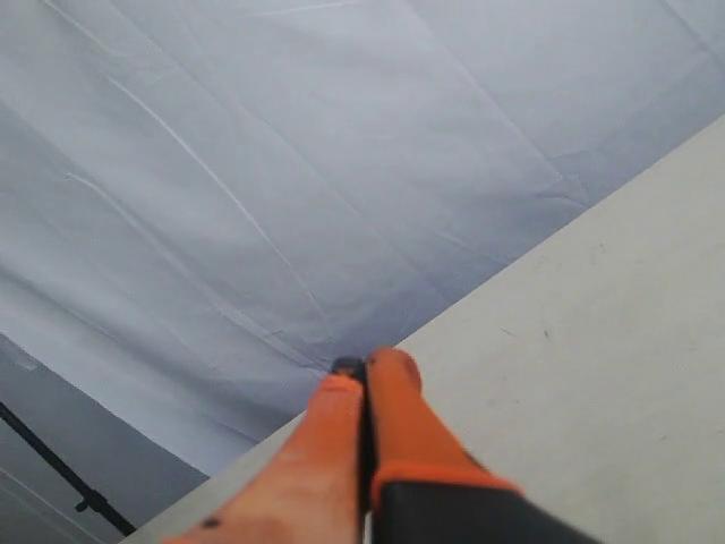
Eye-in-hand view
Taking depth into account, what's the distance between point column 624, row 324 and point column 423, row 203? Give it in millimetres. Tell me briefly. I'd say 402 millimetres.
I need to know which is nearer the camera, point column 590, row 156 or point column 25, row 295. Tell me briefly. The closer one is point column 590, row 156.
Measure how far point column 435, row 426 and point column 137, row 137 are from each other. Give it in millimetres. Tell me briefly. I get 842 millimetres.
